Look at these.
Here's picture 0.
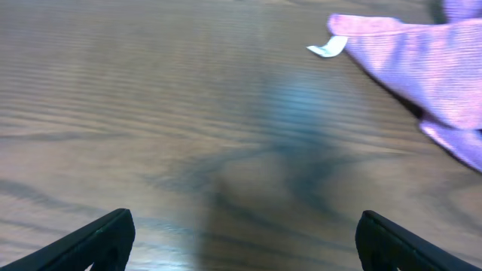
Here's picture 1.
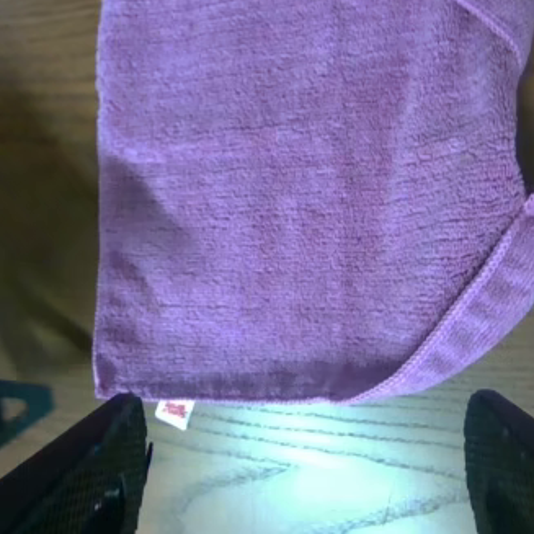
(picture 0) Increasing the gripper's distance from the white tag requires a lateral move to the left.
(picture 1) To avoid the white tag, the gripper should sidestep right.
